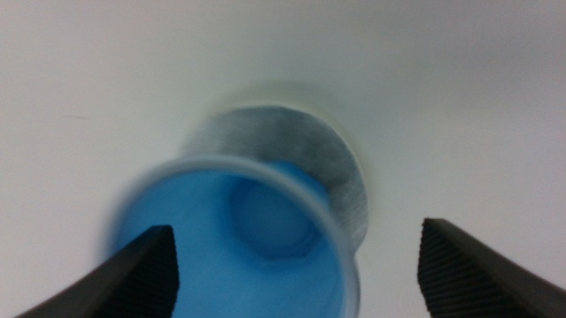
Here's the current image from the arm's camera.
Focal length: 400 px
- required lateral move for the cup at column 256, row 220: left
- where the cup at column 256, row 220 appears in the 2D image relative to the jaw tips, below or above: above
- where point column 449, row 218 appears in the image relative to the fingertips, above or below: above
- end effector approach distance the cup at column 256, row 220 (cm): 5.2
